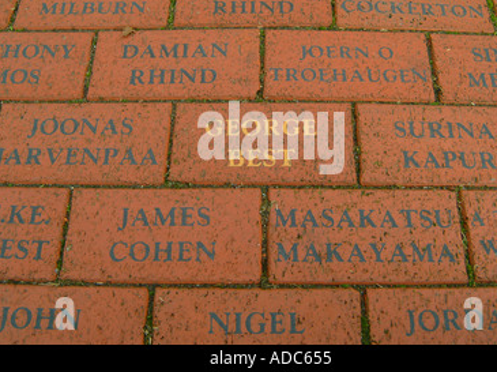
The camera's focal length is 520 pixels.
### What depth does the camera see pixel <345, 130> at?
580 mm

### What depth does the camera see the commemorative brick near <255, 316> at?
515 mm

### What depth does the camera see pixel <313, 224> at?
541 mm

### What depth does the camera see pixel <68, 36> at?
627 mm

